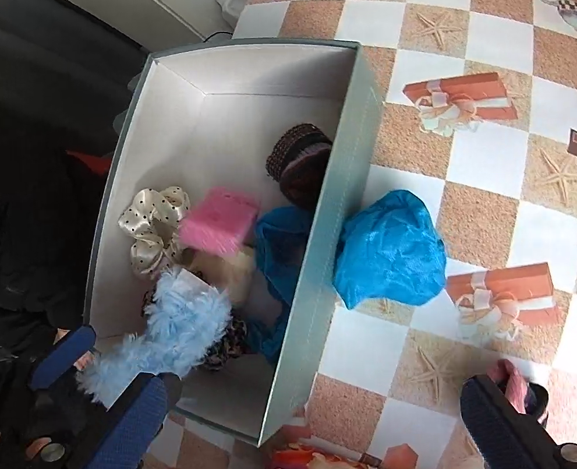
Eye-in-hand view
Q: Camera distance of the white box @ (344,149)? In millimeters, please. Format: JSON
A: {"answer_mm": 229}
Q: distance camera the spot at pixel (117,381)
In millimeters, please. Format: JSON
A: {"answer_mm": 223}
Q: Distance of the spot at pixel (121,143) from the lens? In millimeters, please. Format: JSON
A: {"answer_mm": 297}
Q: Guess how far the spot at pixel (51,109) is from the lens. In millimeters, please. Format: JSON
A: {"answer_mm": 857}
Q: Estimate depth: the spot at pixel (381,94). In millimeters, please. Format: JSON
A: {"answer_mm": 288}
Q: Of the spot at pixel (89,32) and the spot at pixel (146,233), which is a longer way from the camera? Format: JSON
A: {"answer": "spot at pixel (89,32)"}
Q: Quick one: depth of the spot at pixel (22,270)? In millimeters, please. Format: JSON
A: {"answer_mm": 501}
